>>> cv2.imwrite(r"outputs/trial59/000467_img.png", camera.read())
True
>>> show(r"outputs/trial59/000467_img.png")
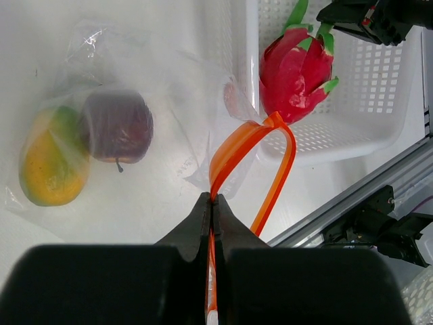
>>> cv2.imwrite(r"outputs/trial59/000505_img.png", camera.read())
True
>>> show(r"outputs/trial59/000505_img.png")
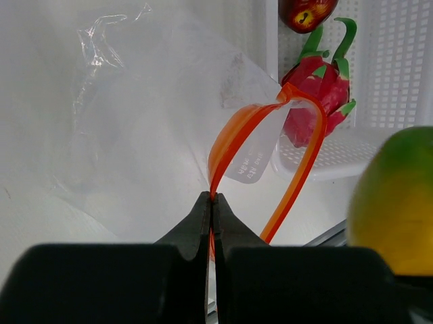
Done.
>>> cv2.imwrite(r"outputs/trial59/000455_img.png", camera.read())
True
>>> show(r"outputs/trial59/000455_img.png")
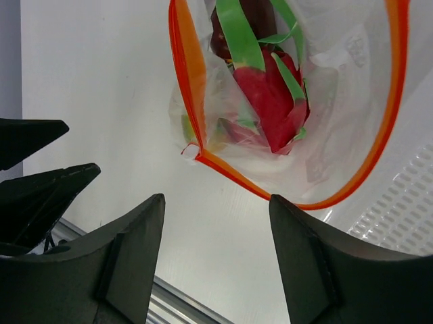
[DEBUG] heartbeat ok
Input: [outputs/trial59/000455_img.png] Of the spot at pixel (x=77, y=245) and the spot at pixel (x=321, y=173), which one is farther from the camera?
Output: The spot at pixel (x=321, y=173) is further.
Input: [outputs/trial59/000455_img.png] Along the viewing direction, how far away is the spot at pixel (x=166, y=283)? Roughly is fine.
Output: Close to 48 centimetres.
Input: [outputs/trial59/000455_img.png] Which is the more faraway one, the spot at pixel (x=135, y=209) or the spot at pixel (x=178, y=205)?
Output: Probably the spot at pixel (x=178, y=205).
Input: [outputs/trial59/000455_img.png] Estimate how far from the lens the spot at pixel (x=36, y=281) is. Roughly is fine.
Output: 5 centimetres or so.
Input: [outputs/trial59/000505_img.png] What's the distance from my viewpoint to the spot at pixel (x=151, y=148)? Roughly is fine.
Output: Roughly 37 centimetres.
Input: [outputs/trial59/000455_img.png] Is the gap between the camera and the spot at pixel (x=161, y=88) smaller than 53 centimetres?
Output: Yes
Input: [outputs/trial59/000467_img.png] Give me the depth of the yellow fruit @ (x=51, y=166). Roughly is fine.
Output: The depth is 26 centimetres.
